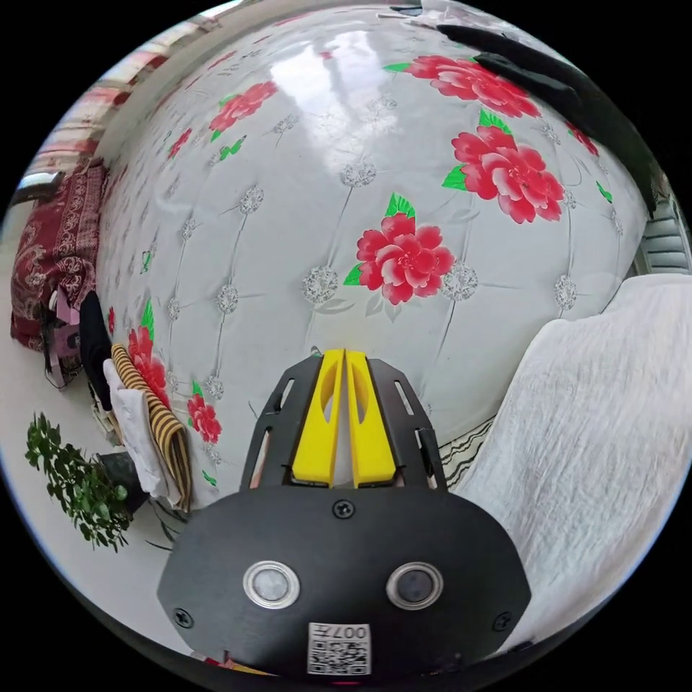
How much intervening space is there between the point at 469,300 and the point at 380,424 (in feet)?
0.373

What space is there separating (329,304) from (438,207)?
0.118 metres

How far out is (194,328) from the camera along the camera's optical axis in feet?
0.648

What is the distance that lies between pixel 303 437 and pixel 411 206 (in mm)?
171

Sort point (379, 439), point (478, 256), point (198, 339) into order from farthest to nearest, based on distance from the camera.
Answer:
point (198, 339), point (478, 256), point (379, 439)

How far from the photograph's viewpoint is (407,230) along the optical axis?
135 millimetres

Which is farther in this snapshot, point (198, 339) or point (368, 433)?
point (198, 339)

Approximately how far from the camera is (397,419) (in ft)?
0.258

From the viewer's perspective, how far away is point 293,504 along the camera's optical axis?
0.046m

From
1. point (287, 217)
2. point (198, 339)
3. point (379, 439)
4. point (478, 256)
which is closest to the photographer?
point (379, 439)

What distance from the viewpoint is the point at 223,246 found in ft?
0.563

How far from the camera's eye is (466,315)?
132mm

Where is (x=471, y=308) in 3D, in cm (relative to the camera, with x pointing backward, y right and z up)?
(-13.1, 9.1, 3.1)

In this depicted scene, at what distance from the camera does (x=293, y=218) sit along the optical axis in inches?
6.00

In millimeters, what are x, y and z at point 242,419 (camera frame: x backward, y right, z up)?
(-198, -116, -74)

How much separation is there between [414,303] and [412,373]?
0.169 ft

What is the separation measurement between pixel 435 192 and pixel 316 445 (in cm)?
18.9

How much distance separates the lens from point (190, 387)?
0.709 feet

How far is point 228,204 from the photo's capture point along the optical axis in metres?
0.162

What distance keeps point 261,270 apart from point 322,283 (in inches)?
2.46

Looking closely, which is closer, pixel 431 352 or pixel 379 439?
pixel 379 439

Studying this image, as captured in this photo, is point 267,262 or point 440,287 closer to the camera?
point 440,287

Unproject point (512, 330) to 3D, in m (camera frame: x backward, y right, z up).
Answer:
(-0.124, 0.126, 0.016)
